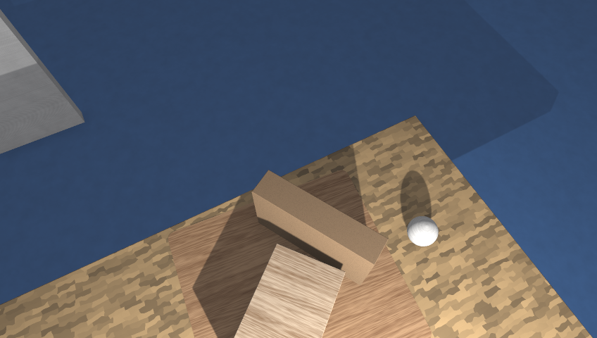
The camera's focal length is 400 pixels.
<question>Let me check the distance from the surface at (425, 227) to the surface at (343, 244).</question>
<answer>0.196 m</answer>
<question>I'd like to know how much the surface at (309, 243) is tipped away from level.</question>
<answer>90 deg</answer>
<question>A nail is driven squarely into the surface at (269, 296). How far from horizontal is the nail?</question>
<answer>90 deg</answer>
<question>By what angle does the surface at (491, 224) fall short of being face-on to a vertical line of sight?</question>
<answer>0 deg</answer>
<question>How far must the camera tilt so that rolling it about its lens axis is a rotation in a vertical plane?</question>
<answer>62 deg</answer>
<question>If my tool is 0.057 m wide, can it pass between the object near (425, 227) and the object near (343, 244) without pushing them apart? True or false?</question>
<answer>True</answer>
